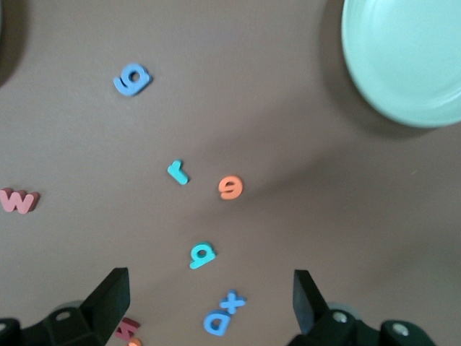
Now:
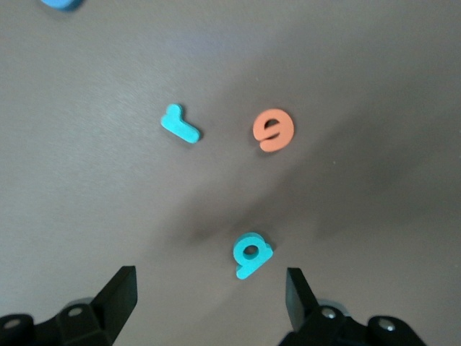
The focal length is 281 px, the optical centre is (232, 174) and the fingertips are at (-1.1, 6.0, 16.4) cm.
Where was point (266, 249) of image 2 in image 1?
[211, 254]
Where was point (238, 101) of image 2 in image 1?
[214, 166]
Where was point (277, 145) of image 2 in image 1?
[231, 196]
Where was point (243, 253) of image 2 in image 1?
[197, 253]
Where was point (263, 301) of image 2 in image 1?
[202, 285]
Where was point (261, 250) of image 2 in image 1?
[208, 254]
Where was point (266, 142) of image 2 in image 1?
[225, 193]
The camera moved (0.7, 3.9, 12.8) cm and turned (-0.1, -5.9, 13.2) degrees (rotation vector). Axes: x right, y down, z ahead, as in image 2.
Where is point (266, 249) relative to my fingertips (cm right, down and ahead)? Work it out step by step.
In image 1: (211, 254)
Lens distortion: small
Without the rotation = (211, 254) rotated by (0.1, 5.9, -13.2) degrees = (258, 253)
Parallax in x = 258 - 266 = -8 px, too small to triangulate
Depth: about 19.3 cm
Right of the camera = (x - centre x) * depth / focal length = (266 - 232) * 19.3 / 281 = 2.3 cm
Down from the camera = (y - centre y) * depth / focal length = (249 - 174) * 19.3 / 281 = 5.2 cm
Offset = (right, down, depth) - fingertips = (2.3, 5.2, 19.3) - (-1.1, 6.0, 16.4) = (3.4, -0.8, 2.9) cm
Between the fingers? no
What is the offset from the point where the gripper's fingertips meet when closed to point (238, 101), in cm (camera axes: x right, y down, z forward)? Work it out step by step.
In image 1: (214, 166)
Lens distortion: small
Without the rotation = (214, 166) rotated by (0.1, 5.9, -13.2) degrees = (241, 167)
Parallax in y = 167 - 101 = 66 px
Pixels from centre = 167 - 174 = -7 px
Depth = (focal length * move down - pixels from centre * move ahead) / parallax = (281 * 3.9 - (-7) * 12.8) / 66 = (1095.9 - (-89.6)) / 66 = 1185.5 / 66 = 18.0 cm
Right of the camera = (x - centre x) * depth / focal length = (238 - 232) * 18.0 / 281 = 0.4 cm
Down from the camera = (y - centre y) * depth / focal length = (101 - 174) * 18.0 / 281 = -4.7 cm
Offset = (right, down, depth) - fingertips = (0.4, -4.7, 18.0) - (-1.1, 6.0, 16.4) = (1.5, -10.7, 1.6) cm
Between the fingers? no
